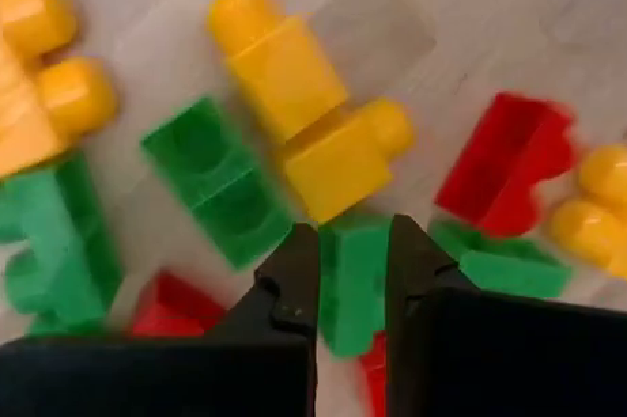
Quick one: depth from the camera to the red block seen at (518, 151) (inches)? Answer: Approx. 7.5 inches
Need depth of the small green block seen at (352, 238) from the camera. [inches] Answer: Approx. 7.3 inches
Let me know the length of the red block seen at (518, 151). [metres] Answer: Approx. 0.062 metres
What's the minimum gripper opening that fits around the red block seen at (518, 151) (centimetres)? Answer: Approx. 3.6 centimetres
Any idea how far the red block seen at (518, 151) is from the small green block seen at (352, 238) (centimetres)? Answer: Approx. 8.3 centimetres
